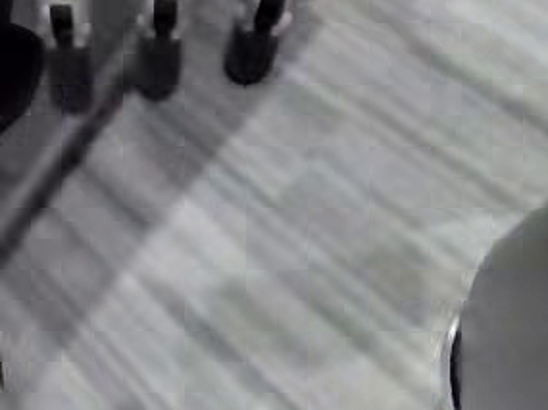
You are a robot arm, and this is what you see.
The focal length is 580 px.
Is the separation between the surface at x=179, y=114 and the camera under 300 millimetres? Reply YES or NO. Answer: NO
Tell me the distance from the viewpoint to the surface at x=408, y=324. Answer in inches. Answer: 23.1 inches.
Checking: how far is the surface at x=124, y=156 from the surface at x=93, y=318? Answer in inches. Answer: Approximately 7.9 inches.
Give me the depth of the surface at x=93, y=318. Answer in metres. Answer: 0.684 metres, roughly.
